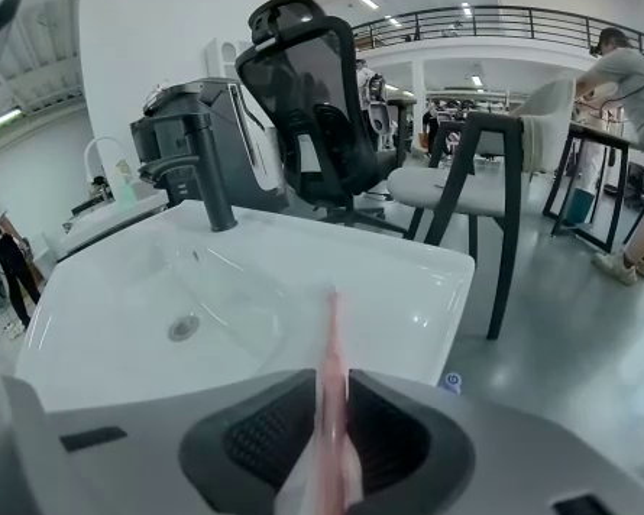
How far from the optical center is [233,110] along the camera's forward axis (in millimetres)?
1171

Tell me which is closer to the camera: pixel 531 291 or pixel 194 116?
pixel 194 116

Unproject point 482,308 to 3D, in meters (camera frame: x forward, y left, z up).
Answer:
(0.685, -0.597, -0.190)

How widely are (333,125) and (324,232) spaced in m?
0.675

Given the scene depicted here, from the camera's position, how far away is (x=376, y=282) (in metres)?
0.181

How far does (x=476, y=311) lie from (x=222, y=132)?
5.143 feet

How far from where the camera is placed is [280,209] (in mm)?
1695

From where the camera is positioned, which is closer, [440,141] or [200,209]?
[200,209]

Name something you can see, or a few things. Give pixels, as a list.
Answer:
- counter [363,277]

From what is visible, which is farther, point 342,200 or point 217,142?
point 217,142

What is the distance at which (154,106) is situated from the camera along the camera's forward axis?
0.990 metres

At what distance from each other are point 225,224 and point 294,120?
64.9 centimetres

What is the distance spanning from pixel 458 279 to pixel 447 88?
20.245 feet

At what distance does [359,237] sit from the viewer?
239 millimetres

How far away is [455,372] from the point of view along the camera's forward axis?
518 mm

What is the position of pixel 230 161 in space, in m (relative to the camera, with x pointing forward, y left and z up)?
(1.249, 0.565, 0.594)

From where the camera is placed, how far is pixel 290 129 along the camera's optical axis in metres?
0.806

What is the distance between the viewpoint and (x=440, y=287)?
16.1cm
